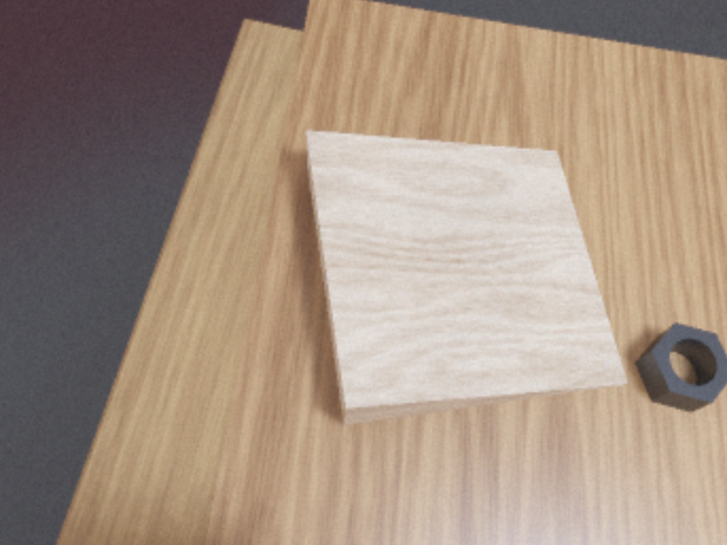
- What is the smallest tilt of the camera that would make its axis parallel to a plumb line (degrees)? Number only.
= 27
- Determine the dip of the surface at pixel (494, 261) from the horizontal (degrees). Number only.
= 13
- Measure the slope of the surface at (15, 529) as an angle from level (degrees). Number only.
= 0
